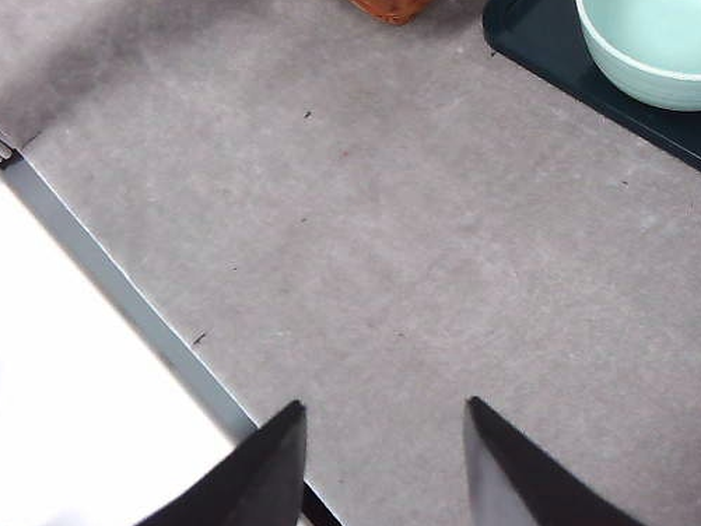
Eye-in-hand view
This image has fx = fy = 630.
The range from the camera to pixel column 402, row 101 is 39.1 centimeters.
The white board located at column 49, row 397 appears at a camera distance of 36.7 centimeters.
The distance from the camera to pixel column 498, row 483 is 9.3 centimeters.
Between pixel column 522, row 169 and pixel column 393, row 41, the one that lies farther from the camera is pixel column 393, row 41.
